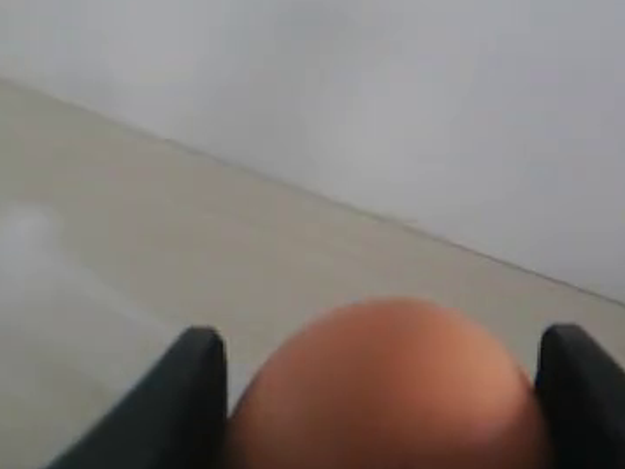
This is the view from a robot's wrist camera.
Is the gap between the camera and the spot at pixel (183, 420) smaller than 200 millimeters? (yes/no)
Yes.

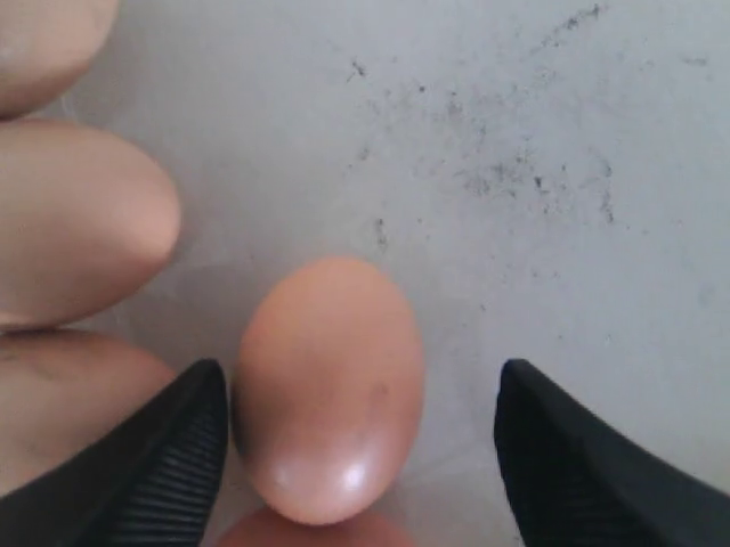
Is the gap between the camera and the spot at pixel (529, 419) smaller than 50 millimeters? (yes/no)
No.

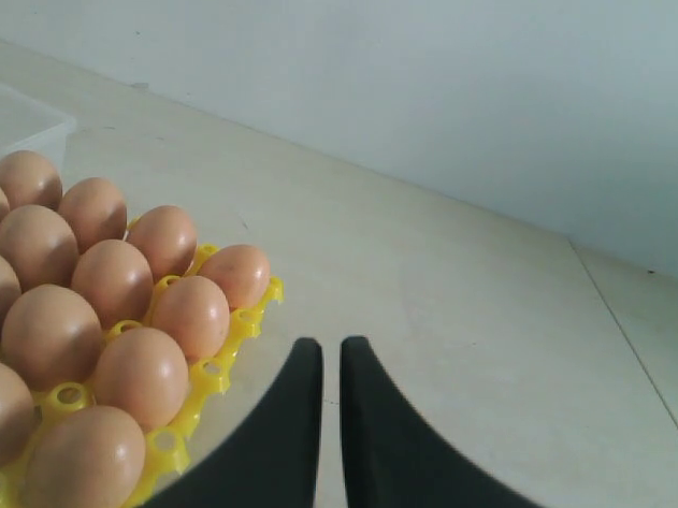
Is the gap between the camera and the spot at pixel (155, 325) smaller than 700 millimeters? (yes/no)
Yes.

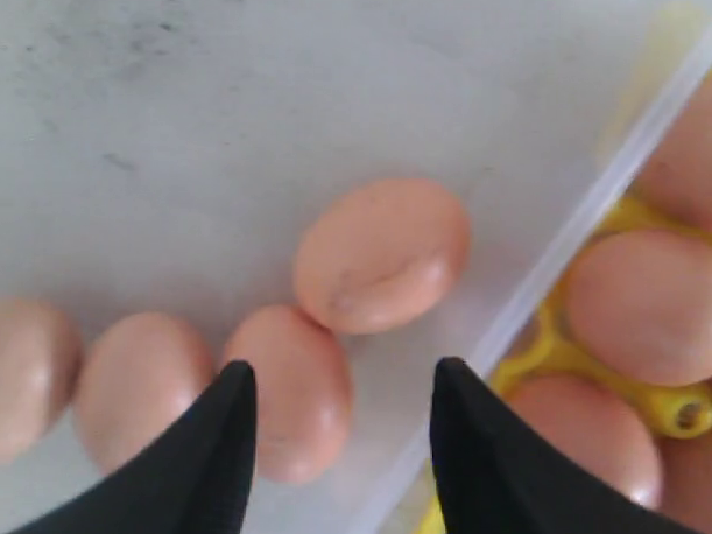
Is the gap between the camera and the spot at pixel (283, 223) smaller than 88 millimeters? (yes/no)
No.

